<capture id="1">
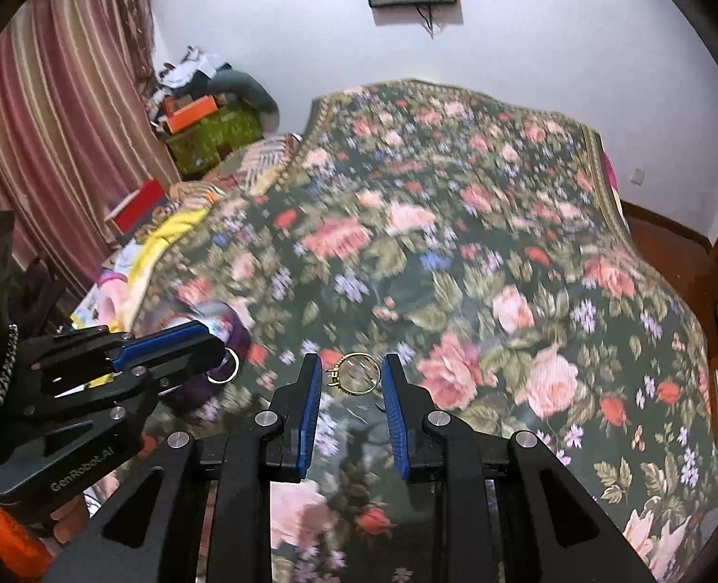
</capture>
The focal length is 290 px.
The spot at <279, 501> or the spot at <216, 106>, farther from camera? the spot at <216, 106>
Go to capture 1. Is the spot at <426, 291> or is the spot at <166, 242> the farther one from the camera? the spot at <166, 242>
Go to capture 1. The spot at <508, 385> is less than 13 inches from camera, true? yes
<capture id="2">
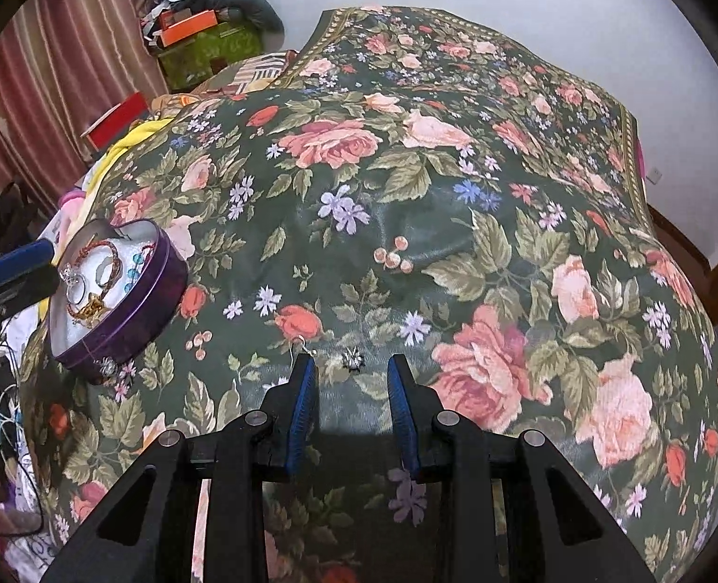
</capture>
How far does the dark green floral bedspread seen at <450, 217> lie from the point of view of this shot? 5.5 inches
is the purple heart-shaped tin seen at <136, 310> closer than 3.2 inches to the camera no
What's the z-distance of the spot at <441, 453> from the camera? 2.7 inches
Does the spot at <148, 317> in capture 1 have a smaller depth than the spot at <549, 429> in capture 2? no
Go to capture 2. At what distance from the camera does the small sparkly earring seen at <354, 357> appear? 5.1 inches
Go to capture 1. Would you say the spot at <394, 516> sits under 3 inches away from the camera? no
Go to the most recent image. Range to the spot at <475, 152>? 6.5 inches
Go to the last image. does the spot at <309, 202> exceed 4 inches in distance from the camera yes
